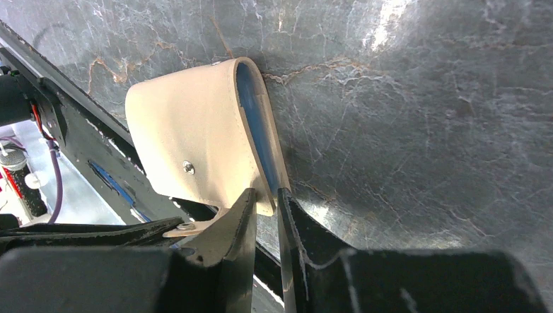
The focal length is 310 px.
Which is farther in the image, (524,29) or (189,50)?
(189,50)

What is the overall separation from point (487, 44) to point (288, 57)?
2.62 inches

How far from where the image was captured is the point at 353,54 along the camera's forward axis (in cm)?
10.5

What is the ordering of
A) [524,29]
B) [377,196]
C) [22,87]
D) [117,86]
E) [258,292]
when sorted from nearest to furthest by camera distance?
[524,29]
[377,196]
[258,292]
[117,86]
[22,87]

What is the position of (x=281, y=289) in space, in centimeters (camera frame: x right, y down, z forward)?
(0.3, 8.9, 20.3)

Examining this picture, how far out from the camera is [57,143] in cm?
42.2

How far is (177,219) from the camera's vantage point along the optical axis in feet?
0.56

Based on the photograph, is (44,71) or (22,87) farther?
(22,87)

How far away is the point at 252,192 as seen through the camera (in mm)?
134

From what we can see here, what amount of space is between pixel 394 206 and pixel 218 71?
9.1 centimetres

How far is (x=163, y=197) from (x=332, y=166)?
181 millimetres

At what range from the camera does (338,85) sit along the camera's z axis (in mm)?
113

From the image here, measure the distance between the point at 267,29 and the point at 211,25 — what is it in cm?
3.5

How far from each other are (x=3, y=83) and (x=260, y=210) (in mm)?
426

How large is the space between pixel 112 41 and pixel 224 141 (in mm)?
140

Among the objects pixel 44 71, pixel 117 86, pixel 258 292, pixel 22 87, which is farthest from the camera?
pixel 22 87

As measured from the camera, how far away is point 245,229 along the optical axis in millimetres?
94

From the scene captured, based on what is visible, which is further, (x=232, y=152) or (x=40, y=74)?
(x=40, y=74)

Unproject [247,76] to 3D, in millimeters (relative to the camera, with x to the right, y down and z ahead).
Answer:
(-13, -34, 131)

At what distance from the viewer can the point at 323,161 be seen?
0.13 m

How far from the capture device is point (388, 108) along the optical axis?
104 millimetres

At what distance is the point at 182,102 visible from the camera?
152 mm

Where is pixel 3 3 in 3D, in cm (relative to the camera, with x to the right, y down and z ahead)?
(-32.8, -18.4, 35.9)
